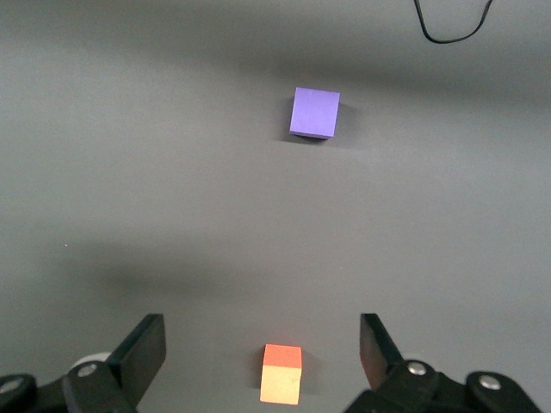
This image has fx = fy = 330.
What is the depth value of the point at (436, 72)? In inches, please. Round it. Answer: 20 inches
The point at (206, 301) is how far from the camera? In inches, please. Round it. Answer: 22 inches
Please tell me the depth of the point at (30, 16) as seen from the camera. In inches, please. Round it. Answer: 20 inches
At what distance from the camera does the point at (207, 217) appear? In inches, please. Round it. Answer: 21 inches
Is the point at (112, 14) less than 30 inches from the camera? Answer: yes
